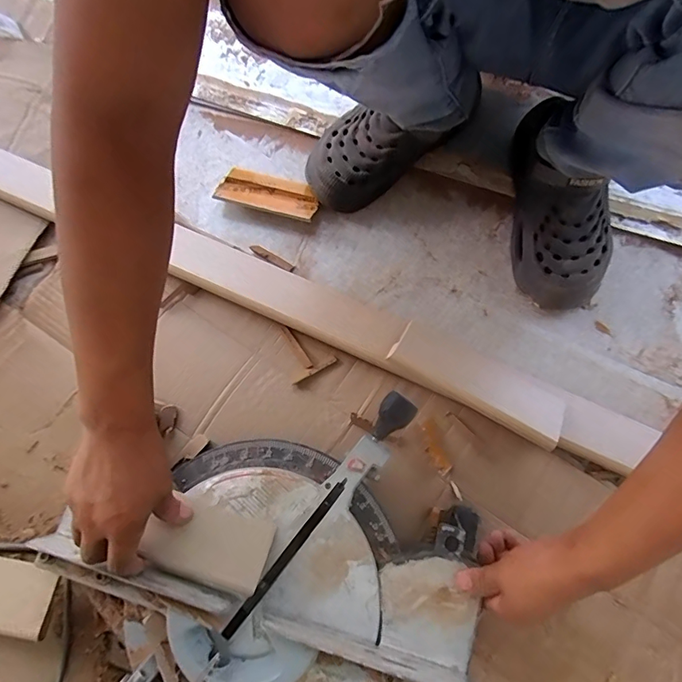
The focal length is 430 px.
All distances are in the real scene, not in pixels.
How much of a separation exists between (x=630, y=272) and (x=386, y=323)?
0.346 metres

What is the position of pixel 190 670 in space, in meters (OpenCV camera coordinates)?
(-0.138, 0.302, 0.392)

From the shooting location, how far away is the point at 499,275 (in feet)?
1.970

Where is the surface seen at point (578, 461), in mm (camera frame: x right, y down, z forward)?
(299, 151, 537)

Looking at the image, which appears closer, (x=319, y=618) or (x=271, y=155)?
(x=319, y=618)

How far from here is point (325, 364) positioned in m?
0.569

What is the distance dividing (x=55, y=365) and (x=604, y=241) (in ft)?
2.407

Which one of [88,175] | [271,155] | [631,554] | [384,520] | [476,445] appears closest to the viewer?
[88,175]

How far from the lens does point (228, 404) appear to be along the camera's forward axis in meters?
0.549

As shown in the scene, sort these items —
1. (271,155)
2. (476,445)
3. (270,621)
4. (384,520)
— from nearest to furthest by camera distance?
(270,621)
(384,520)
(476,445)
(271,155)

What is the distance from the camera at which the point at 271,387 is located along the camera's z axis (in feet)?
1.834

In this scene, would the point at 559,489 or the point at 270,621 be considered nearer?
the point at 270,621

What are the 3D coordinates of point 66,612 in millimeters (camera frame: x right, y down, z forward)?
(-315, 312, 490)

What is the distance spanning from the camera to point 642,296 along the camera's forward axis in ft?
1.914

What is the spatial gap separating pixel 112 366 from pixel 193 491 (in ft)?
0.623

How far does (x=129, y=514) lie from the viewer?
0.366m

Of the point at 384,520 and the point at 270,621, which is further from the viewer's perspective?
the point at 384,520

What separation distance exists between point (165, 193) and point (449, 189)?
432 mm

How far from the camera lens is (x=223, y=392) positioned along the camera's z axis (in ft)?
1.817

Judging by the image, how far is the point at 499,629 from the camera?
1.582 ft

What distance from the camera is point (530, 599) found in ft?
1.211

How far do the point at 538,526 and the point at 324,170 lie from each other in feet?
1.724

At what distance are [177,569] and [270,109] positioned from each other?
632 mm
